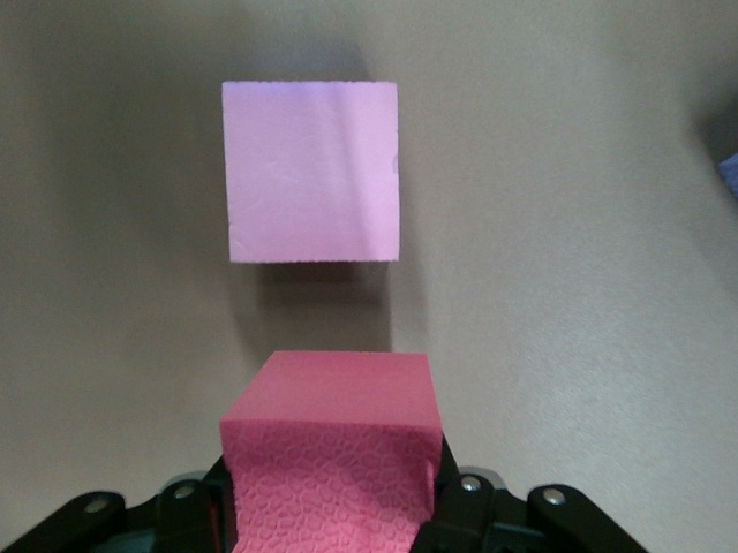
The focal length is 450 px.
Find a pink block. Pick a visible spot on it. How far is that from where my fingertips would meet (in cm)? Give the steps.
Where the fingertips would meet: at (342, 440), depth ~ 16.4 cm
Pink block: at (311, 146), depth ~ 15.4 cm
Forward = object depth - fingertip depth = 15.4 - 16.4 = -1.0 cm
Right of the fingertips ~ -1.0 cm
Down from the fingertips ~ -10.5 cm
Total distance = sqrt(forward**2 + right**2 + down**2) = sqrt((-1.0)**2 + (-1.0)**2 + (-10.5)**2) = 10.6 cm
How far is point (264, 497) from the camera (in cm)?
11.7
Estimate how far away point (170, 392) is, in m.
0.236
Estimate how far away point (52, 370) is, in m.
0.244
